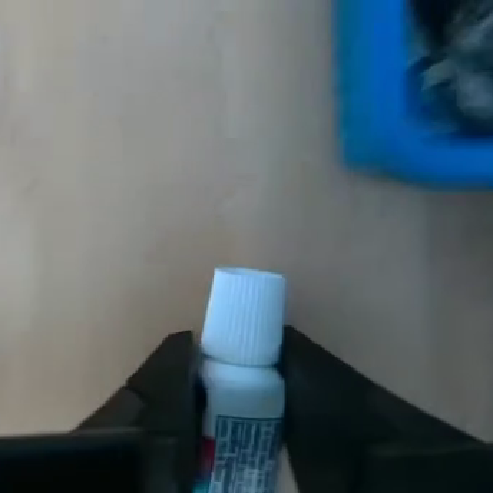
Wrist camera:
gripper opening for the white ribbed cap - 0.6 inches.
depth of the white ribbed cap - 3.4 inches.
